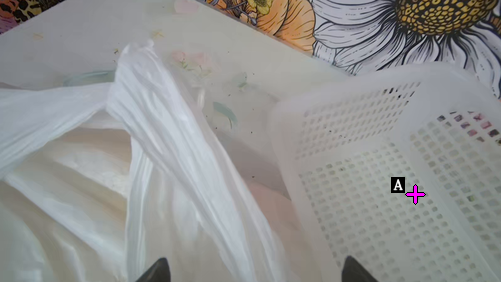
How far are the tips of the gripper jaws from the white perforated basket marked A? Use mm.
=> 291 millimeters.
